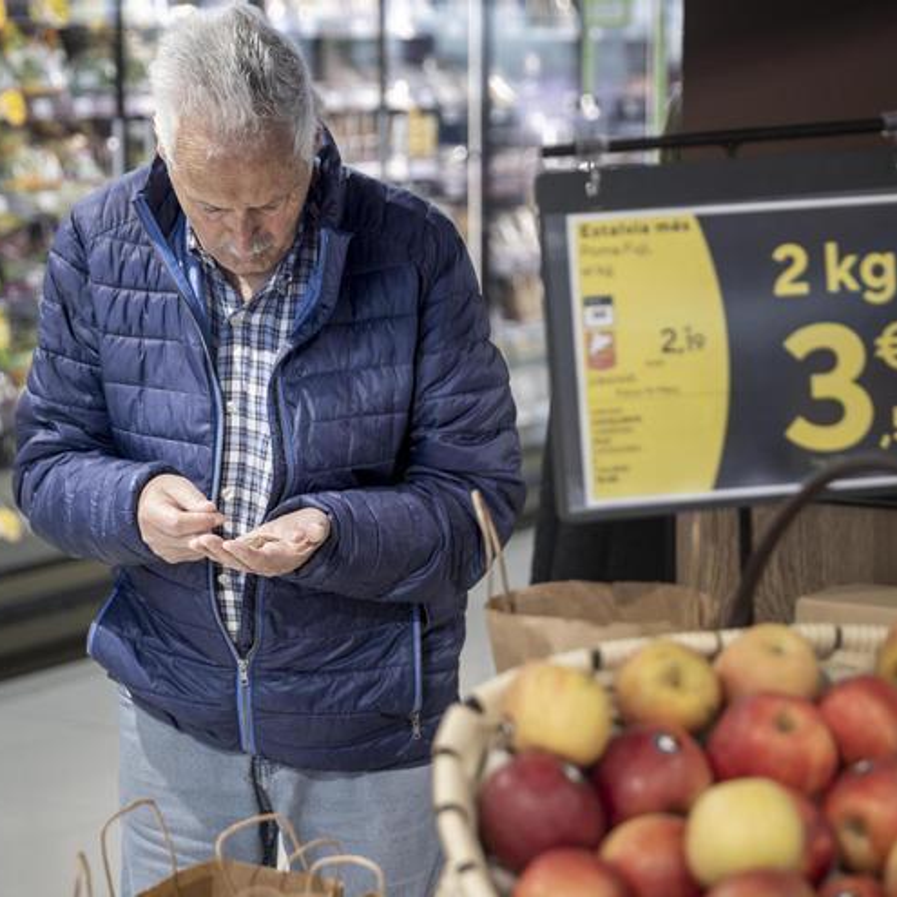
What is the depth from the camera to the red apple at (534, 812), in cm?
152.9
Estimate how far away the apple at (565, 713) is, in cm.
161.3
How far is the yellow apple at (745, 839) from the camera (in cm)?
146.0
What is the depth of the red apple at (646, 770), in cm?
156.2
